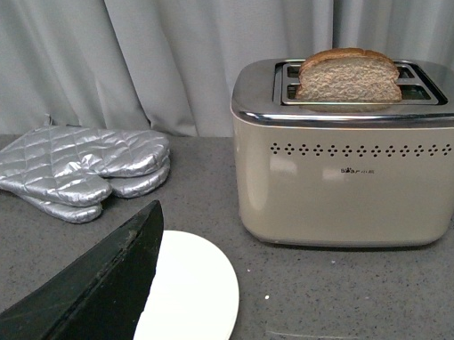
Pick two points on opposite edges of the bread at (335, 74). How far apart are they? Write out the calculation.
True size ≈ 9.2 cm
Edges: (299, 74), (398, 76)
Apparent size = √((398 - 299)² + (76 - 74)²) = 99 px
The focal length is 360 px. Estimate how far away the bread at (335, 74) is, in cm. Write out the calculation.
Depth = focal length · true size / apparent size = 360 · 9.2 / 99 = 33.5 cm
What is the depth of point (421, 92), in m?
0.368
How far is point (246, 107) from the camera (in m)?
0.339
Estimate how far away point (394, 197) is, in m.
0.364
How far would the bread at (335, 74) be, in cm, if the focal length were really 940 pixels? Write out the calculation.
Depth = focal length · true size / apparent size = 940 · 9.2 / 99 = 87.4 cm
